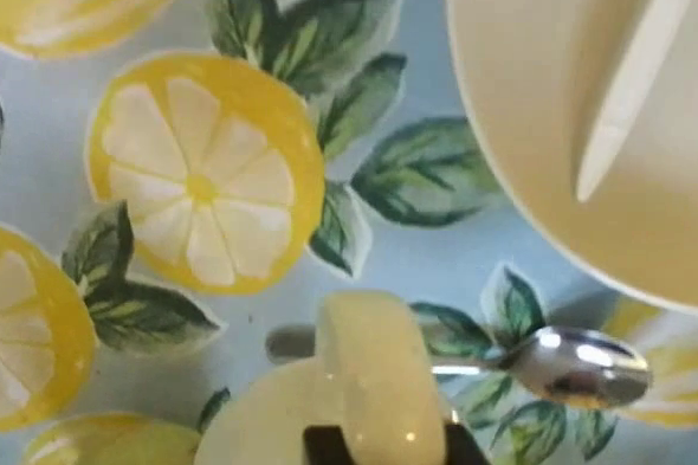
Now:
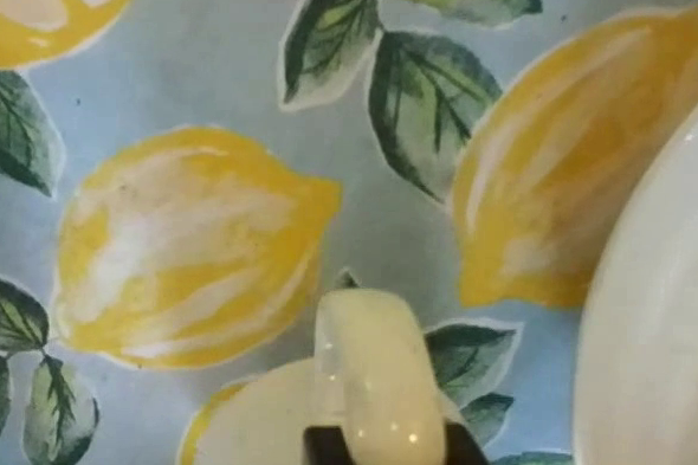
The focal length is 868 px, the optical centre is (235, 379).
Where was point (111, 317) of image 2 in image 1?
[1, 1]
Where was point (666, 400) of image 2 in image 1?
[552, 28]
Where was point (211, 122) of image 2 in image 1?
out of view
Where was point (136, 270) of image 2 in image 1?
out of view
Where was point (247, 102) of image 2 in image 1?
out of view
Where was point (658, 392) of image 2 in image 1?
[543, 18]
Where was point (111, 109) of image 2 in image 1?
out of view
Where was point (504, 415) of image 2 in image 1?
[400, 75]
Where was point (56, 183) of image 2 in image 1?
out of view
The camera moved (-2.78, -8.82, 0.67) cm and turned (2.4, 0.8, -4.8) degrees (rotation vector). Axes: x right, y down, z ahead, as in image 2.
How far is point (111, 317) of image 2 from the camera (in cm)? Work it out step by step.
Same point in image 1: (1, 1)
Lens distortion: small
With the camera's turn undone = (1, 1) rotated by (-2.4, -0.8, 4.8) degrees = (23, 24)
Shift in y = 24 - 317 = -293 px
Pixels from centre = 24 - 379 = -355 px
Depth = (focal length * move down - pixels from centre * move ahead) / shift = (868 * (-8.82) - (-355) * 0.67) / (-293) = (-7655.76 - (-237.85)) / (-293) = -7417.91 / (-293) = 25.3 cm
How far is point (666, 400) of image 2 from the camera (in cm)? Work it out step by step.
Same point in image 1: (552, 28)
Lens distortion: small
With the camera's turn undone = (552, 28) rotated by (-2.4, -0.8, 4.8) degrees = (560, 98)
Shift in y = 98 - 400 = -302 px
Pixels from centre = 98 - 379 = -281 px
Depth = (focal length * move down - pixels from centre * move ahead) / shift = (868 * (-8.82) - (-281) * 0.67) / (-302) = (-7655.76 - (-188.27)) / (-302) = -7467.49 / (-302) = 24.7 cm
